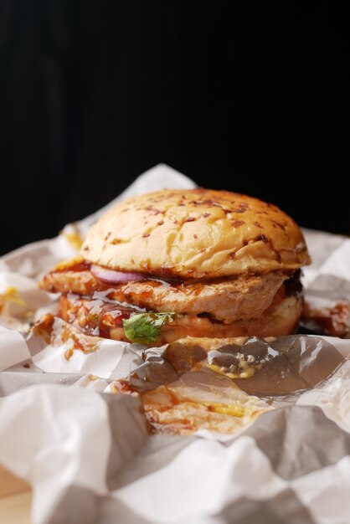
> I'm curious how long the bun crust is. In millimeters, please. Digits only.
99
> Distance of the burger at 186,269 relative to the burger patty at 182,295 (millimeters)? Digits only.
12
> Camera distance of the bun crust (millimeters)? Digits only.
394
